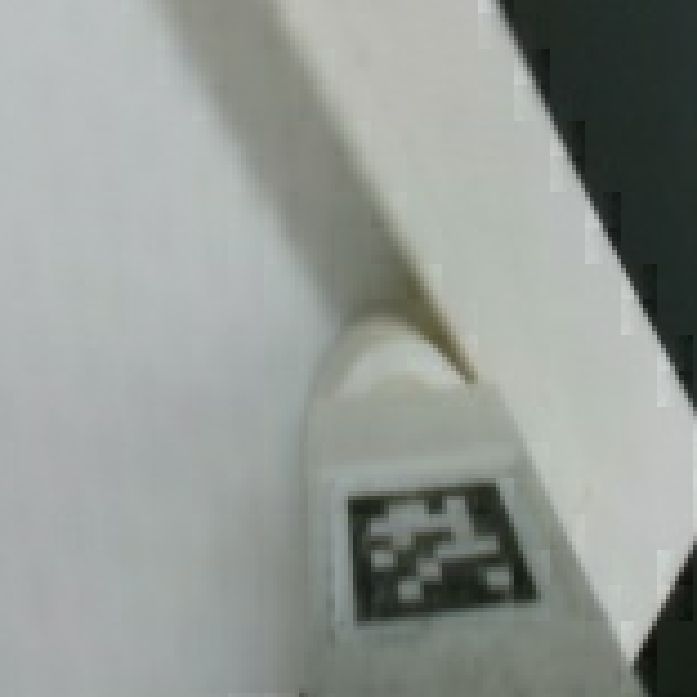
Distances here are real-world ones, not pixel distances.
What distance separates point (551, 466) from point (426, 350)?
26mm

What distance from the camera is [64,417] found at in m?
0.15

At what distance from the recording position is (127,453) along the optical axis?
14.9cm

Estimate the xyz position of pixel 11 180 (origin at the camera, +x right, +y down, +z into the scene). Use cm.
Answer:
(-6.5, -1.8, 14.4)

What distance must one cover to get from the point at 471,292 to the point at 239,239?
50mm

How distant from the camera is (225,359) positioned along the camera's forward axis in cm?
14.9

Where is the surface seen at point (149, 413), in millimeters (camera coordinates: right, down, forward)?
(-40, 8, 149)

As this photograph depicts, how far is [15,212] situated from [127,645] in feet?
0.17

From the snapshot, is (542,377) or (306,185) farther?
(306,185)

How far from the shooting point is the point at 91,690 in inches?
5.98

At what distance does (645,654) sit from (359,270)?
0.283 ft

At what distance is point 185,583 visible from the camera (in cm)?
15.2

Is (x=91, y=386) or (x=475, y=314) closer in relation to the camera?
(x=475, y=314)

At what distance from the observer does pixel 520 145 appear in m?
0.12

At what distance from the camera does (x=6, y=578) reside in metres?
0.15

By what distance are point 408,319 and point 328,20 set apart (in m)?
0.04

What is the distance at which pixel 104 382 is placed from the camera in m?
0.15

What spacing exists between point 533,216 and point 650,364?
0.03 meters

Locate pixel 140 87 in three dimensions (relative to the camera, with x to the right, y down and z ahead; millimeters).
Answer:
(-40, -29, 144)

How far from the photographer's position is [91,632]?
0.495 ft
